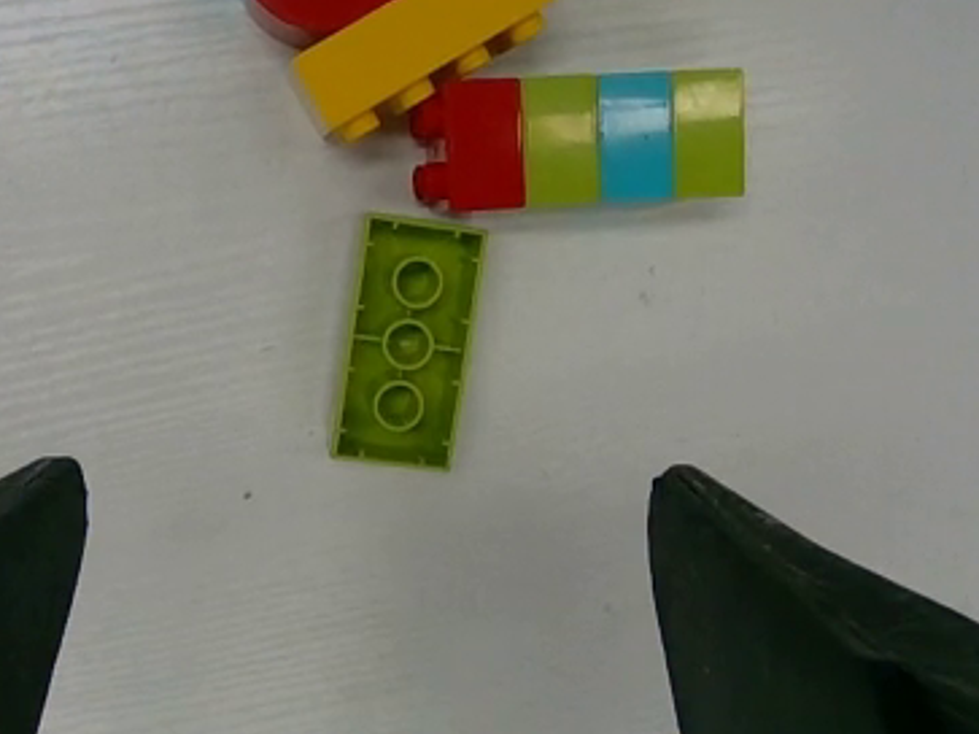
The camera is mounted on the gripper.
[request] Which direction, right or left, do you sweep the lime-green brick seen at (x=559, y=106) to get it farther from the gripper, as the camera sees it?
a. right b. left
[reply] a.
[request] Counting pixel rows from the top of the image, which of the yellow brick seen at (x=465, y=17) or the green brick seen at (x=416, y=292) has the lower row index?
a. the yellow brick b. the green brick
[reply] a.
